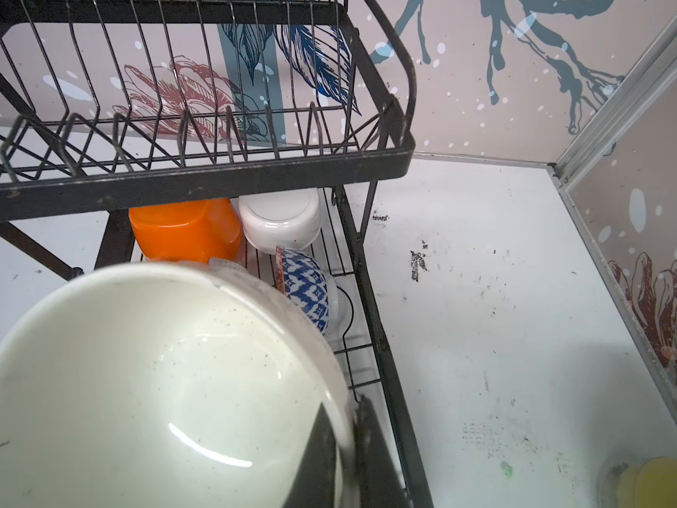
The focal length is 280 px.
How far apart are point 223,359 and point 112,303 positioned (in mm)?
44

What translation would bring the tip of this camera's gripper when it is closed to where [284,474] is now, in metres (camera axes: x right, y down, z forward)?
(-0.022, 0.031, 0.017)

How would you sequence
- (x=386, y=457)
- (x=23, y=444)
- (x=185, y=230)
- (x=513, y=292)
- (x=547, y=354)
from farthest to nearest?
(x=513, y=292) > (x=547, y=354) > (x=185, y=230) > (x=23, y=444) > (x=386, y=457)

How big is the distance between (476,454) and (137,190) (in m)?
0.366

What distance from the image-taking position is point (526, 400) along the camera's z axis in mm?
327

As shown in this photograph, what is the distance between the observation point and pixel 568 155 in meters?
0.545

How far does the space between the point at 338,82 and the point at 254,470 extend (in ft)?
1.653

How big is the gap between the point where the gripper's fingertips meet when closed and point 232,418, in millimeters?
54

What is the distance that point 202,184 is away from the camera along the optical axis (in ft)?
0.465

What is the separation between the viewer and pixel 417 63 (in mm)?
451

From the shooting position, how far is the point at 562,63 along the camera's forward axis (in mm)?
435

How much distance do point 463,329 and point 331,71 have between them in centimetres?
42.1

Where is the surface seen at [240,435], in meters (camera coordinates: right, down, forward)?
(-0.040, 0.070, 0.121)

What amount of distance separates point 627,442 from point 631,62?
1.653ft

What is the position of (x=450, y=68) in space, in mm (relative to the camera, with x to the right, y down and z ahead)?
(183, -281, 453)

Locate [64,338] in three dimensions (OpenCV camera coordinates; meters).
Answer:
(-0.086, 0.025, 0.092)

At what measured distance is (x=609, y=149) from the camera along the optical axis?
1.618 feet

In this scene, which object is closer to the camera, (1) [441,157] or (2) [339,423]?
(2) [339,423]

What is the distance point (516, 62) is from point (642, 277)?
37.1cm

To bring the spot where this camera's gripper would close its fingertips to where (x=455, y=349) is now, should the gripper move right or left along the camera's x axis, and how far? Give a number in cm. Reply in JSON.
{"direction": "right", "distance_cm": 14.4}

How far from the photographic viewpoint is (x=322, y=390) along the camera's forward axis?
7.3cm

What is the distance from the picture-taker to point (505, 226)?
18.17 inches

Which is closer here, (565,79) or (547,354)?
(547,354)

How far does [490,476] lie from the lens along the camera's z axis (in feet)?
0.946

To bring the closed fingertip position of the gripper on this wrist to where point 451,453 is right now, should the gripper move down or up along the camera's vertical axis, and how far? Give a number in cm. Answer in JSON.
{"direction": "down", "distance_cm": 14.5}

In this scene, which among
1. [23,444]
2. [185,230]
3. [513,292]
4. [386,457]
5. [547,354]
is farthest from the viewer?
[513,292]

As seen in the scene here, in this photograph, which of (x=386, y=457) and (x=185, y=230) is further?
(x=185, y=230)
